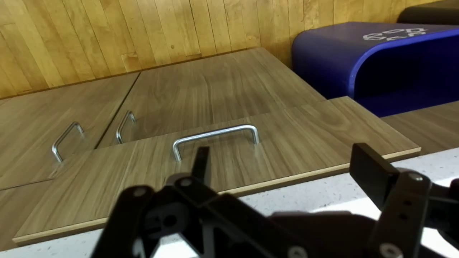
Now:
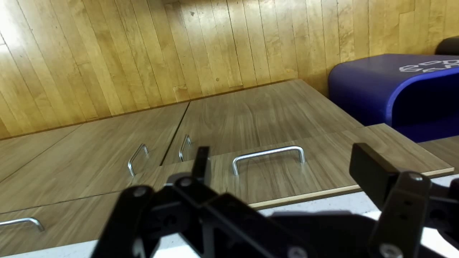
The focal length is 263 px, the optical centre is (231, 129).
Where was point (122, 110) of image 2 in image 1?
[62, 82]
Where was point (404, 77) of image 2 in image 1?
[368, 46]
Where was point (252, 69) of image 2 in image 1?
[211, 36]
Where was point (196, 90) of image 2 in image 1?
[149, 59]
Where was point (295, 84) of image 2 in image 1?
[257, 53]
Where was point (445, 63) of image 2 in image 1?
[408, 31]
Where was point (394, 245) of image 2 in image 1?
on the gripper
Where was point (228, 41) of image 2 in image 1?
[183, 2]
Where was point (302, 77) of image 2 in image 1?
[264, 45]
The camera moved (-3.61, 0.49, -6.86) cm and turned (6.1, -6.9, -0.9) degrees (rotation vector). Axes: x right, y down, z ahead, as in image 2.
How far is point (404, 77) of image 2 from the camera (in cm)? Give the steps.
Same point in image 1: (368, 46)
Lens distortion: small
With the camera's turn undone = (368, 46) rotated by (-6.1, 6.9, 0.9) degrees = (408, 74)
Disparity in x = 408 - 404 = 4 px, too small to triangulate
Estimated depth: about 65.7 cm
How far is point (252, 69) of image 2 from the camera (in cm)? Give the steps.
Same point in image 1: (211, 36)
Lens distortion: small
With the camera's turn undone = (211, 36) rotated by (-6.1, 6.9, 0.9) degrees = (244, 67)
Disparity in x = 244 - 252 = -8 px, too small to triangulate
Estimated depth: about 103.2 cm
